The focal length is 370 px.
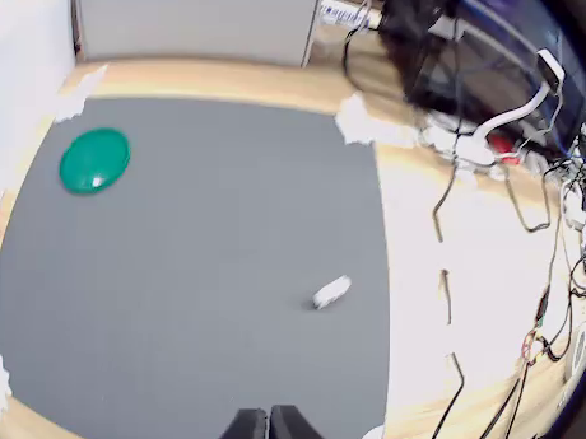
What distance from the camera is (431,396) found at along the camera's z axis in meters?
0.255

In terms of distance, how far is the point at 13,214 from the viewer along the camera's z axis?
0.267 metres

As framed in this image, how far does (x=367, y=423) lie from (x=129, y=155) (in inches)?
13.18

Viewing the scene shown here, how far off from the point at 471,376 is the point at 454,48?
37.7 cm

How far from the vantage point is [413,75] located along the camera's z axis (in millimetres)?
415

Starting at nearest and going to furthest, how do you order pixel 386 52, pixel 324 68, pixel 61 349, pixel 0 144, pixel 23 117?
pixel 61 349 → pixel 0 144 → pixel 23 117 → pixel 324 68 → pixel 386 52

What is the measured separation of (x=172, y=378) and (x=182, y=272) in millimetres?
90

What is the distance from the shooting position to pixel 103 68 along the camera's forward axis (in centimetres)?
40.0

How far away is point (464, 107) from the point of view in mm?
429

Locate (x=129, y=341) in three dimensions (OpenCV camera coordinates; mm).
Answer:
(-125, 96, 241)

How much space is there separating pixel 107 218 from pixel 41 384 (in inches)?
7.30

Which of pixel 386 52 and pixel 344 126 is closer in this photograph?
pixel 344 126

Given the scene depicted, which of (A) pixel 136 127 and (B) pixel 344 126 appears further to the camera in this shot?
(B) pixel 344 126

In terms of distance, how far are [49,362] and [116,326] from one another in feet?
0.282

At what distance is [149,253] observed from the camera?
0.282 metres

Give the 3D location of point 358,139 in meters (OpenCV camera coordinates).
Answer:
(0.074, -0.089, 0.388)

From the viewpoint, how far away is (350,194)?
34.6 cm

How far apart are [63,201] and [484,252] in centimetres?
45.1

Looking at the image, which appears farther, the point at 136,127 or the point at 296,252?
the point at 136,127

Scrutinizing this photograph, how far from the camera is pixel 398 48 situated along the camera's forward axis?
1.512 feet

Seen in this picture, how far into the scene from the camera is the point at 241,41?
0.410 metres

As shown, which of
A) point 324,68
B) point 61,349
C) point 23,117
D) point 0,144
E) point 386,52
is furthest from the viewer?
point 386,52

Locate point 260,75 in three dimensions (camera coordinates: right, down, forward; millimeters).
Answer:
(-38, -181, 422)
